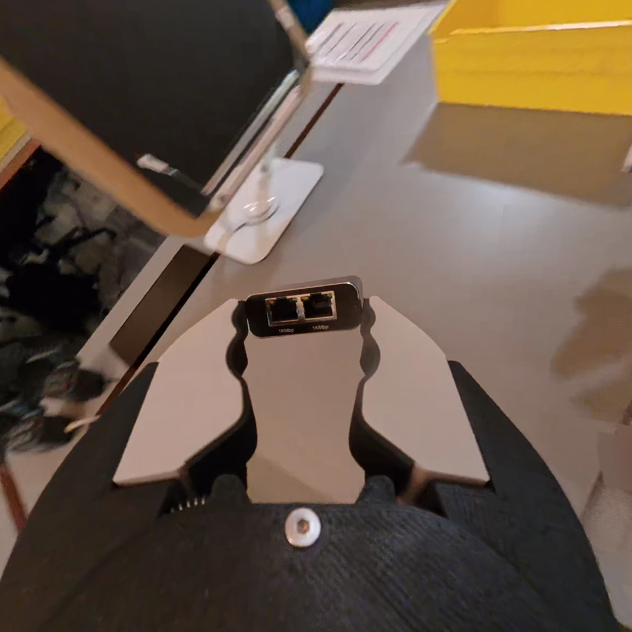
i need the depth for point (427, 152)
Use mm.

481

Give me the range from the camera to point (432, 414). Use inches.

2.9

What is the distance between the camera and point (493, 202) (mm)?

404

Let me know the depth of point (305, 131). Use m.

0.619

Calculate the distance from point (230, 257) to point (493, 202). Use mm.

418

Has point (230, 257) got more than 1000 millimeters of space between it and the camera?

no

